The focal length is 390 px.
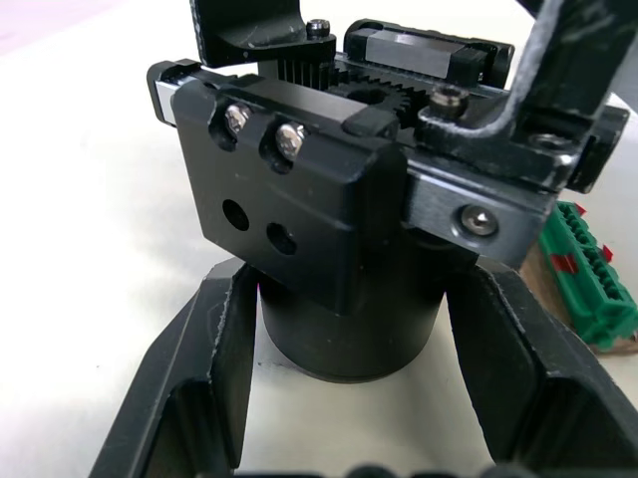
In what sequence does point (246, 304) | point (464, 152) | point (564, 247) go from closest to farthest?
1. point (464, 152)
2. point (246, 304)
3. point (564, 247)

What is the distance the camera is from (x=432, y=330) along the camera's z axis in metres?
0.106

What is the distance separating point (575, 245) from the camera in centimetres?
11.2

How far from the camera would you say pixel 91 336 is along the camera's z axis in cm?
10.1

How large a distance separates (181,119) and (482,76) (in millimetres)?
59

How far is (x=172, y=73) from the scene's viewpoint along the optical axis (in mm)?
73

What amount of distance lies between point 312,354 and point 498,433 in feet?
0.126

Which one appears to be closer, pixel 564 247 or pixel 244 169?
pixel 244 169

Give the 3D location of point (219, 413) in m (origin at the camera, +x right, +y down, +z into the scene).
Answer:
(-0.016, 0.028, 0.061)

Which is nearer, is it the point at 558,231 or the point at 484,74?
the point at 484,74

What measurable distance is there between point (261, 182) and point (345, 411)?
6.0cm

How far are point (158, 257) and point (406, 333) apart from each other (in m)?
0.078

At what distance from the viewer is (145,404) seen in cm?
5.5

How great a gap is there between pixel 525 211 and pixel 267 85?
4.5 cm

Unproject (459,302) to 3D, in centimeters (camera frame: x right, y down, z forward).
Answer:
(2.9, 1.4, 8.1)

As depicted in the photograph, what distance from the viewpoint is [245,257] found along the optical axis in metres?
0.072

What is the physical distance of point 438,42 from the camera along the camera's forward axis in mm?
79

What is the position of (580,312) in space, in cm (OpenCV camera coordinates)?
(6.9, 2.0, 10.2)

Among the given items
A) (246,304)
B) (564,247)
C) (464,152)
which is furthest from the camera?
(564,247)

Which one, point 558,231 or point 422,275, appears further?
point 558,231

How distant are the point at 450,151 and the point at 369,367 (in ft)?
0.171

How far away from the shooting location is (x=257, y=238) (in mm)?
67

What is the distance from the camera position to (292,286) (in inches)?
2.64
